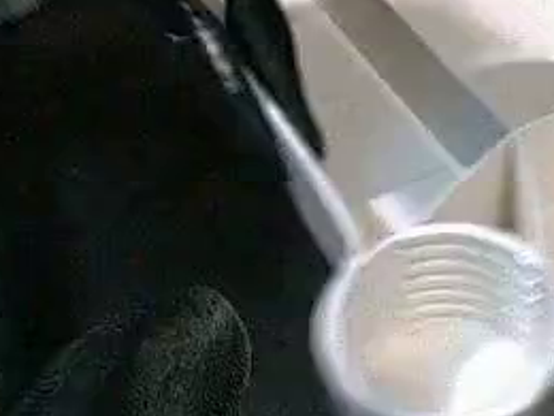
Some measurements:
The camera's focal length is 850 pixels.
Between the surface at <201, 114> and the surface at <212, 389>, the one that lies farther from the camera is the surface at <201, 114>.
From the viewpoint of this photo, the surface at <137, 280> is 247 mm away.
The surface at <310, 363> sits 220 mm from the camera.
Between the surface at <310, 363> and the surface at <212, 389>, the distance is 133 mm.
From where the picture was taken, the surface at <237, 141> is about 287 mm away.
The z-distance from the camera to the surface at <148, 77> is 317 mm.
